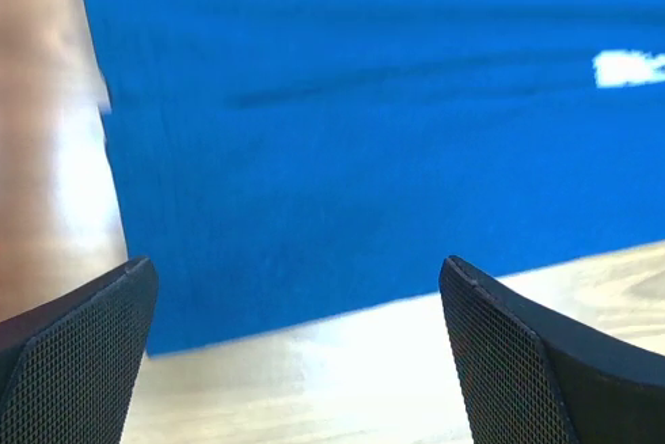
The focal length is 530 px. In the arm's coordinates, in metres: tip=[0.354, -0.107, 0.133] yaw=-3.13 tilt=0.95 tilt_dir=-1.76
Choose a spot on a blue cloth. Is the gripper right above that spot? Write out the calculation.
Blue cloth: at (357, 99)
Spot straight below the gripper: (241, 251)
Error right in the picture ~ 0.059 m
Error up in the picture ~ 0.077 m
Picture right, in the arm's axes = (cos(yaw), sin(yaw)) = (cos(-3.13), sin(-3.13)) = (-1.000, -0.012)
Picture up, in the arm's axes = (-sin(yaw), cos(yaw)) = (0.012, -1.000)
Move = error right * picture right + error up * picture up = 0.059 * (-1.000, -0.012) + 0.077 * (0.012, -1.000) = (-0.058, -0.078) m
New position = tip + move = (0.354, -0.107) + (-0.058, -0.078) = (0.296, -0.185) m
Length of the move = sqrt((-0.058)**2 + (-0.078)**2) = 0.097 m
Lined up (within 0.02 m)? 0.097 >= 0.02, so no
